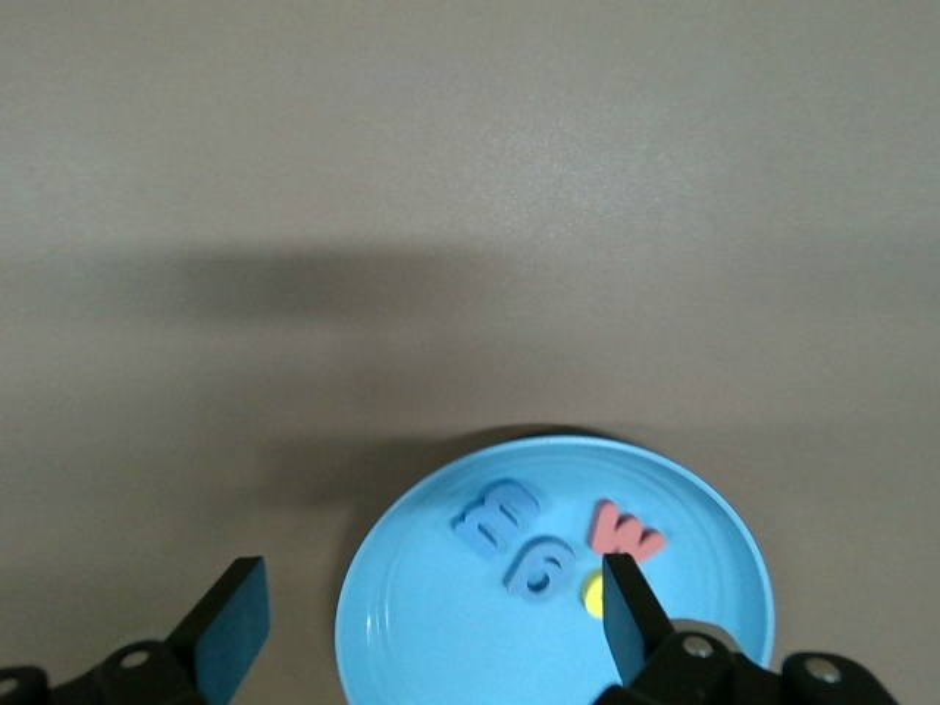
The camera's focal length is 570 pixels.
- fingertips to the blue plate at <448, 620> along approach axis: 98 mm.
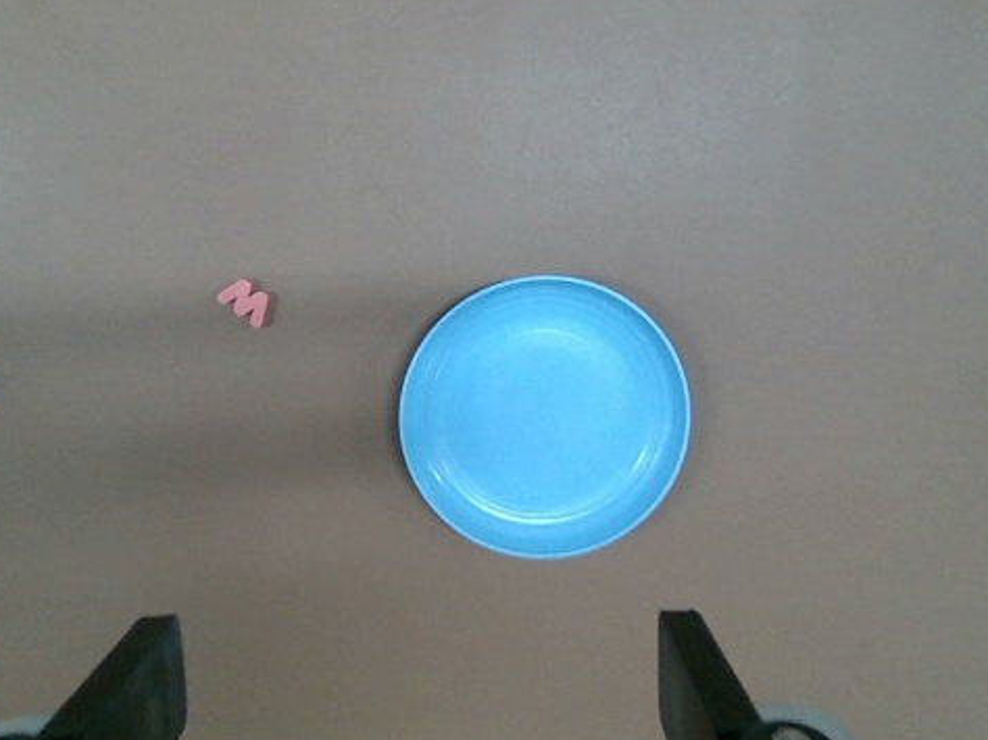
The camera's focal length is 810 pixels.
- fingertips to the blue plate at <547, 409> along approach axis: 398 mm.
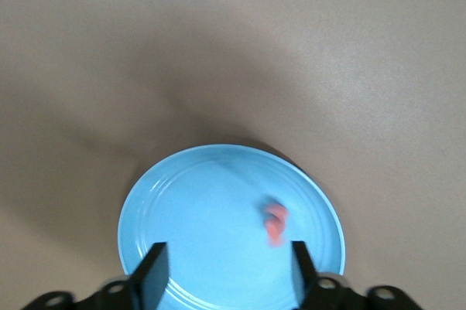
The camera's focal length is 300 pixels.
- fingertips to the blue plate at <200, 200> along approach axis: 102 mm.
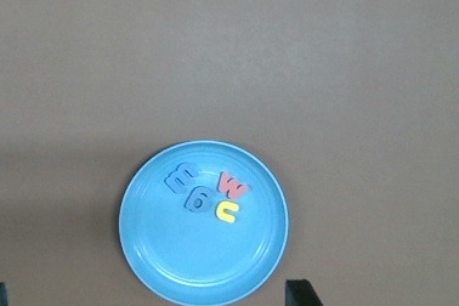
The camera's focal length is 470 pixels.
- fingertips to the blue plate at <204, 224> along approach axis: 391 mm.
